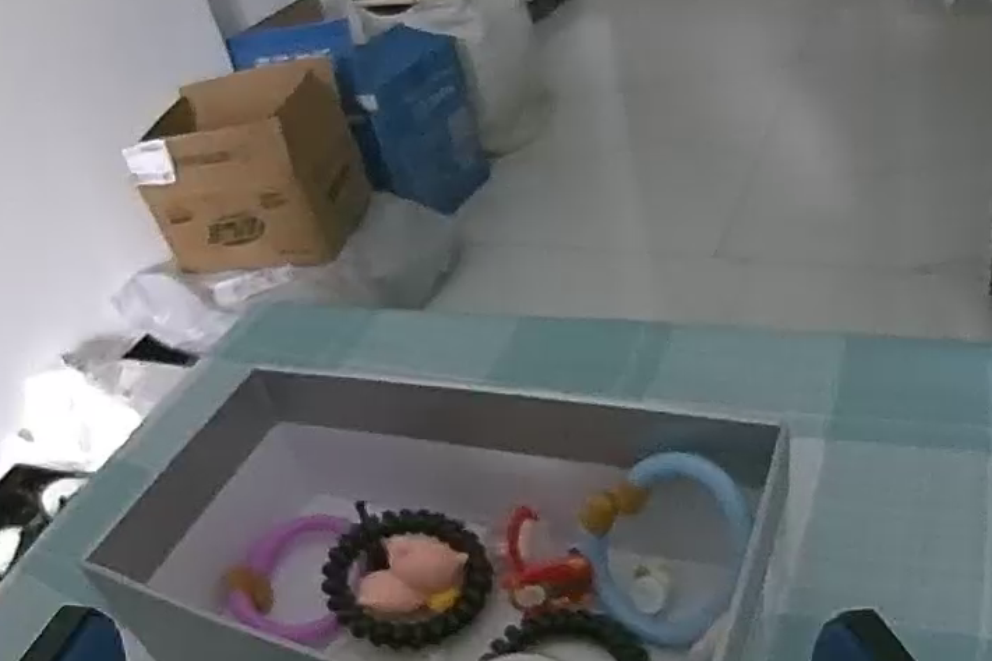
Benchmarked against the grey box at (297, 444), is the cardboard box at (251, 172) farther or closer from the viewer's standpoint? farther
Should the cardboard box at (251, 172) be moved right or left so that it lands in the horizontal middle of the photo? right
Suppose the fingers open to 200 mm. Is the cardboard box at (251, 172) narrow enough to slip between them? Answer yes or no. no
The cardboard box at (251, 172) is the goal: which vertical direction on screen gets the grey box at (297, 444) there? up
